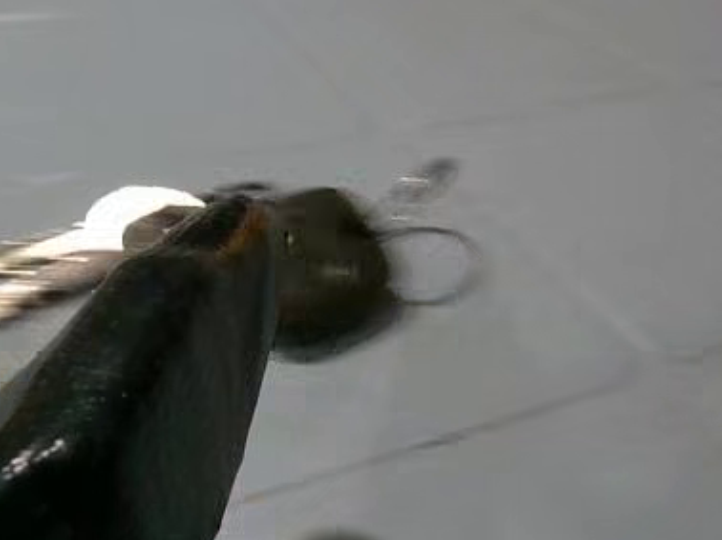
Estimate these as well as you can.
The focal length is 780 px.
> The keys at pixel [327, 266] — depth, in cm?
about 16.8 centimetres
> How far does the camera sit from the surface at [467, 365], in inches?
about 6.1 inches
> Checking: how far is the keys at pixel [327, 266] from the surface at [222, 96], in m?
about 0.088 metres
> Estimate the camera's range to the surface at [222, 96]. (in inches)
about 9.1 inches
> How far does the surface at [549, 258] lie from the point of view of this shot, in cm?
about 17.9 centimetres
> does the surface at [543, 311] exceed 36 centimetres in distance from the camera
nope
